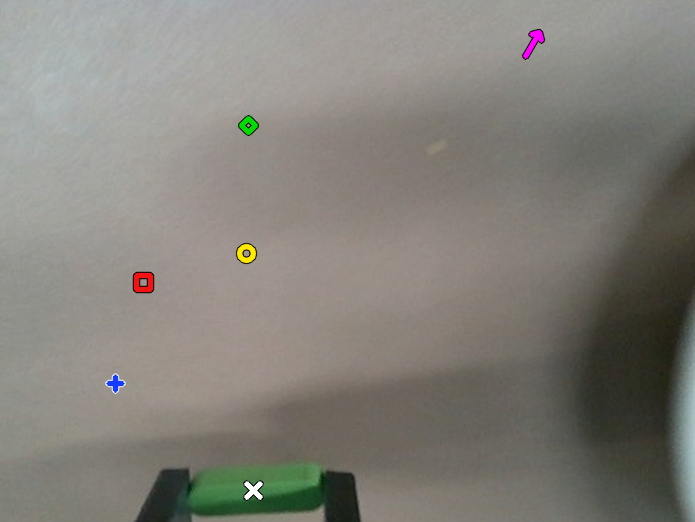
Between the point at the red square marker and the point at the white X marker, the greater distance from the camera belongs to the point at the red square marker.
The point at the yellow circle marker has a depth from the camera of 17.9 centimetres.
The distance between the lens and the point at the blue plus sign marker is 18.8 centimetres.
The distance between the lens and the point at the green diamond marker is 17.1 centimetres.
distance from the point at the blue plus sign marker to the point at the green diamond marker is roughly 8.5 centimetres
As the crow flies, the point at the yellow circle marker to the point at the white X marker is 6.4 centimetres.
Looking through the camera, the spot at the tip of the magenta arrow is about 16.8 centimetres away.
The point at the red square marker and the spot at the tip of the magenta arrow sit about 12.4 centimetres from each other.
